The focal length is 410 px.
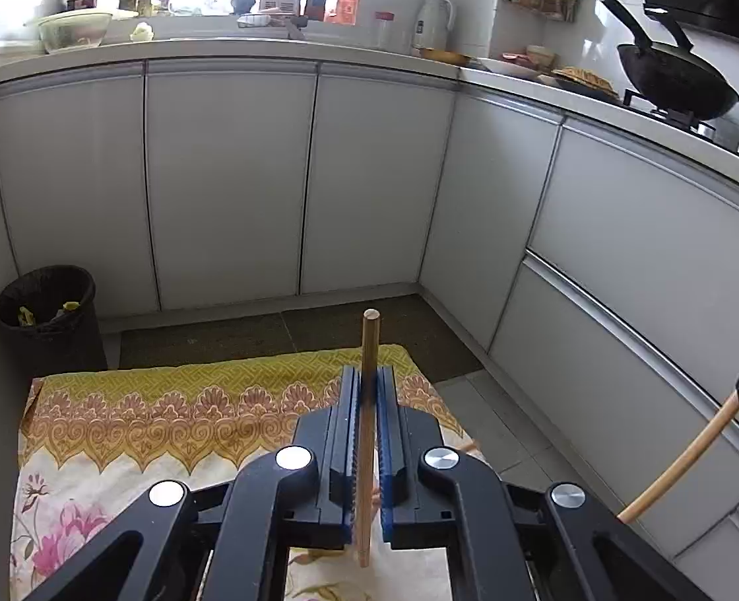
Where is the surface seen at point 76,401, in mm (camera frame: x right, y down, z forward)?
(-417, 150, 459)

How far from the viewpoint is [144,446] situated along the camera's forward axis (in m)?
0.435

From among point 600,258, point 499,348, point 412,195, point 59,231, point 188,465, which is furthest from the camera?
point 412,195

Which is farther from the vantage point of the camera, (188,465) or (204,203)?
(204,203)

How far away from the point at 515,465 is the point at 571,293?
1.393 ft

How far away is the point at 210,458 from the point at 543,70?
1527 millimetres

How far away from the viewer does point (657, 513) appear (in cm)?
58.9

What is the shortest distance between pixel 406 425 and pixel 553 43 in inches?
65.57

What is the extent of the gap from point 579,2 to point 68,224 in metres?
1.786

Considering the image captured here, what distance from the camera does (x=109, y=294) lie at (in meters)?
0.924

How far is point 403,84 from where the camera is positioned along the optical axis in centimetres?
94.6

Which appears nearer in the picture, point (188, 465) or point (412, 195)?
point (188, 465)

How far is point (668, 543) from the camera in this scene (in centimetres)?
55.3

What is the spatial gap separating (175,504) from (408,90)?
3.543 feet

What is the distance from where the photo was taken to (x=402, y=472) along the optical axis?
0.078 m

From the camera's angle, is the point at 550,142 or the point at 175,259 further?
the point at 175,259

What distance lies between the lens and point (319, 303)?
1.280 m

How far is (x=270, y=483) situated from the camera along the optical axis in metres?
0.072

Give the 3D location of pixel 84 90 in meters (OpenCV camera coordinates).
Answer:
(-0.621, -0.443, 0.631)

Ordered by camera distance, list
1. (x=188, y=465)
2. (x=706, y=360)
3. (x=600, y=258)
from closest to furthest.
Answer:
(x=188, y=465) < (x=706, y=360) < (x=600, y=258)

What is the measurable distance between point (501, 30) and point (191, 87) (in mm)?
1091

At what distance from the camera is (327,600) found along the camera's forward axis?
0.337 m

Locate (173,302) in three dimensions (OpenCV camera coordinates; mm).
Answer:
(-537, 11, 1025)
